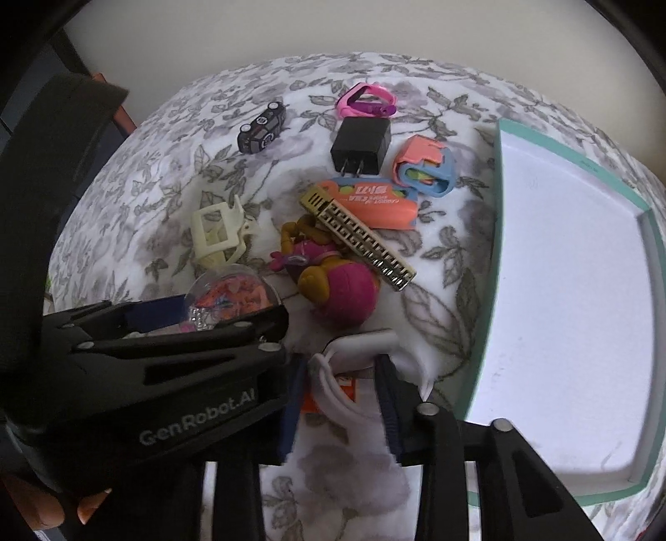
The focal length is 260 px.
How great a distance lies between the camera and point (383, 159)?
198 millimetres

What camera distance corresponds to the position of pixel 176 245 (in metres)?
0.21

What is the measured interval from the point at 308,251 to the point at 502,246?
11.5cm

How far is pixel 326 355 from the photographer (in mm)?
117

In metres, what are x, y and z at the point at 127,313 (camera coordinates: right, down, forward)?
(-0.121, 0.012, 0.111)

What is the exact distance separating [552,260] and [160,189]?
1.396 feet

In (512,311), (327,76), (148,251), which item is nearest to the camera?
(512,311)

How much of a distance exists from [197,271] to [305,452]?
0.16 metres

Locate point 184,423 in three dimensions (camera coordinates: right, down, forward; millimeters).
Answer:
(-36, 31, 47)

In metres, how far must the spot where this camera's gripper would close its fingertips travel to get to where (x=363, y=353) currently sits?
0.01

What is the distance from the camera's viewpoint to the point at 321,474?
126mm

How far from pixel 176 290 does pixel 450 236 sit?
0.733 ft

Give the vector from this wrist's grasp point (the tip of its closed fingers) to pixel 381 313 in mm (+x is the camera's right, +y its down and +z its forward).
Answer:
(25, -24, 26)

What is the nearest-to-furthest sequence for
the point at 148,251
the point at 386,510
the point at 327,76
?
the point at 386,510, the point at 148,251, the point at 327,76

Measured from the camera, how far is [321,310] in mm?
133

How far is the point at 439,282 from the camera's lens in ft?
0.51

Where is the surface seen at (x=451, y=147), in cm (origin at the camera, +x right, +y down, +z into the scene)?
(10.6, -13.7, 19.5)

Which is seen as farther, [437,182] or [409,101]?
[409,101]

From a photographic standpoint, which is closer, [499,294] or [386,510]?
[386,510]

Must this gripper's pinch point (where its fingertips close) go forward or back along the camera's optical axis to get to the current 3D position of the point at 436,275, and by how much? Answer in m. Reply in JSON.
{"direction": "forward", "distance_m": 0.028}

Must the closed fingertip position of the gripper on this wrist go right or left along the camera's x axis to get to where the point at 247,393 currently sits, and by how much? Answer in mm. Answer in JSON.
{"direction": "left", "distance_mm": 27}

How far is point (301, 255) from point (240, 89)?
43.6 centimetres

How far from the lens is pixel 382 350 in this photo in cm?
12.5

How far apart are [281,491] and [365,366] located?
101 mm

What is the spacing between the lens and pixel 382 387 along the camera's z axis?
3.88 inches

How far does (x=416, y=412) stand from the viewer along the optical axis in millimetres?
75

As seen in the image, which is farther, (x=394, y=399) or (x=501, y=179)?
(x=501, y=179)
